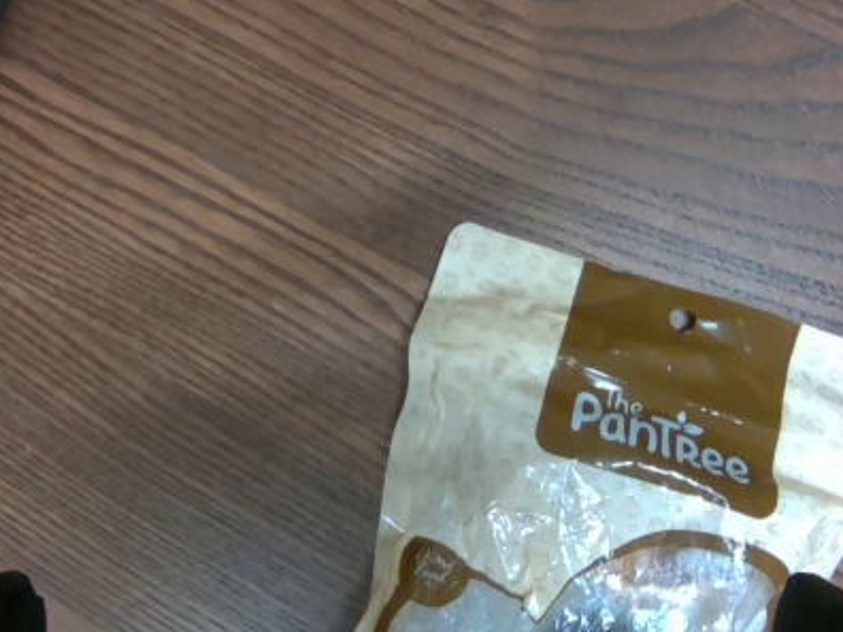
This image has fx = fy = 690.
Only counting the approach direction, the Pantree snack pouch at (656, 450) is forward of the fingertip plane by 10cm.
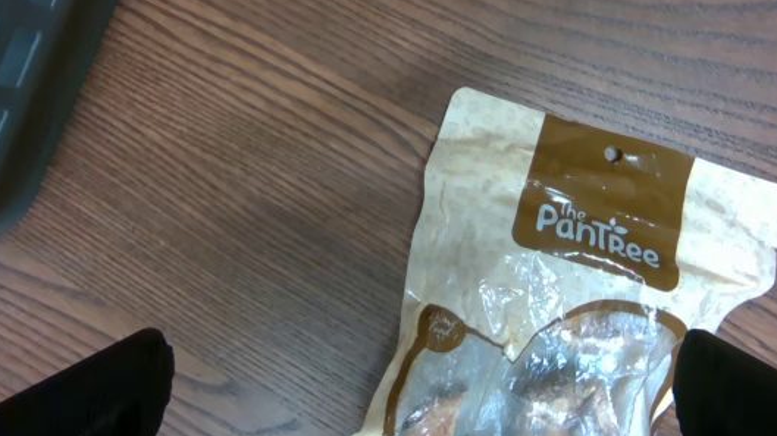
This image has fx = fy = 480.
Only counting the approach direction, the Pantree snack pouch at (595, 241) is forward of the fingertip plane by 10cm.
